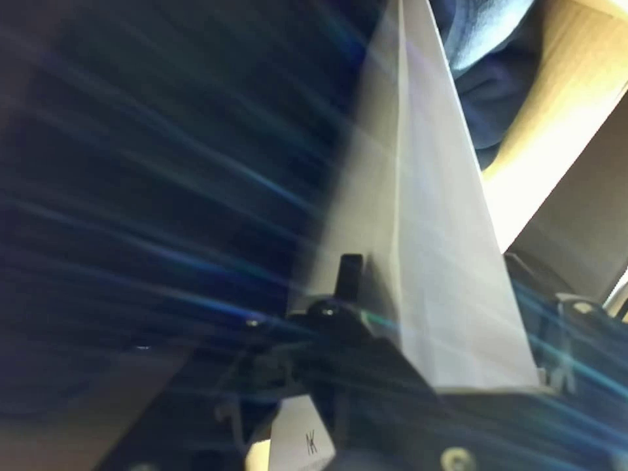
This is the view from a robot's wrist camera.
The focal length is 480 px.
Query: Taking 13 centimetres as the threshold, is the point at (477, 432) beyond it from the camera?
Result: Nope
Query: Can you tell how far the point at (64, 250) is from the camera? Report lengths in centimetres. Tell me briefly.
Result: From the viewpoint of this photo, the point at (64, 250) is 20.0 centimetres away.
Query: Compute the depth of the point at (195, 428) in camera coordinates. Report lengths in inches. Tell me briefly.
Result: In camera coordinates, the point at (195, 428) has a depth of 3.3 inches.
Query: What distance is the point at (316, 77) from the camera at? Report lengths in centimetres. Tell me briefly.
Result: The camera is separated from the point at (316, 77) by 20.8 centimetres.
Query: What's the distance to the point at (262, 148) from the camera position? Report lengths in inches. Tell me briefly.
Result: Seen from the camera, the point at (262, 148) lies at a depth of 8.5 inches.
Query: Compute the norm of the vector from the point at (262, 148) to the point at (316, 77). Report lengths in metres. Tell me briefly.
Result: A string stretched from the point at (262, 148) to the point at (316, 77) would measure 0.039 metres.
